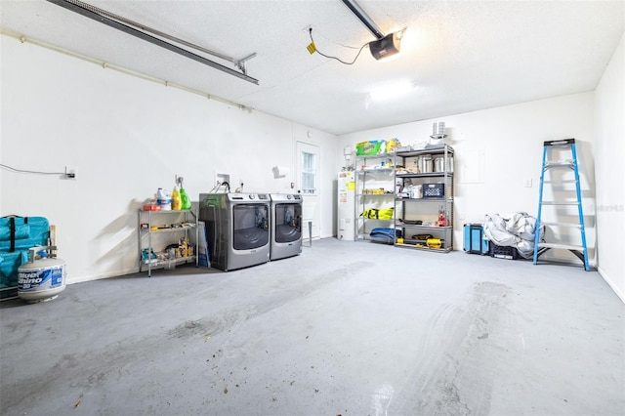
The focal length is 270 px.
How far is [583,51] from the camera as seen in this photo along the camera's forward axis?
294cm

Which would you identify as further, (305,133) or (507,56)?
(305,133)

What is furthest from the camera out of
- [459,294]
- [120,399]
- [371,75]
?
[371,75]

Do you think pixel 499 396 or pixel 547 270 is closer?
pixel 499 396

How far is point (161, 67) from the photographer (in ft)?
11.1

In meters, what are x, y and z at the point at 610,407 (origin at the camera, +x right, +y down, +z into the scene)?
(1.35, 0.90, 1.23)

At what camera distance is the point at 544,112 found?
437 centimetres

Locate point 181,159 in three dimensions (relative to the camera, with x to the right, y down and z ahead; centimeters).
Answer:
(-193, -71, 399)

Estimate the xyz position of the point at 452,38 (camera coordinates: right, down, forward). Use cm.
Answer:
(140, -169, 271)

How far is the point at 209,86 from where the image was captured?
3.97m

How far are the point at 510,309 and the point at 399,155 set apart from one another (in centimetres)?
390

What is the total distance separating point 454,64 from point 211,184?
148 inches

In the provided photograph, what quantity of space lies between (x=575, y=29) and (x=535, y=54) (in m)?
0.44

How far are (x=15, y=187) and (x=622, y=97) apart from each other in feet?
20.0

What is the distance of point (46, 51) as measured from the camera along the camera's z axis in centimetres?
290

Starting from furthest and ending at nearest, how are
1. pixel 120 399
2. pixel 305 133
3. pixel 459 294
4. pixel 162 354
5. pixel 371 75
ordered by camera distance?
pixel 305 133 → pixel 371 75 → pixel 459 294 → pixel 162 354 → pixel 120 399

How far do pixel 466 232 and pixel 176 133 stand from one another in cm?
504

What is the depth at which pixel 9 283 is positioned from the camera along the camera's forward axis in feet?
8.44

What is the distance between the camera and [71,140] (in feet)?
10.0

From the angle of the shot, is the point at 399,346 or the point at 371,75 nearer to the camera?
the point at 399,346

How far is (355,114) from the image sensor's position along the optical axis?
527 centimetres

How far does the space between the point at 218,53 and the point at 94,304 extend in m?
2.82

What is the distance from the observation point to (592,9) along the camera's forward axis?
89.9 inches
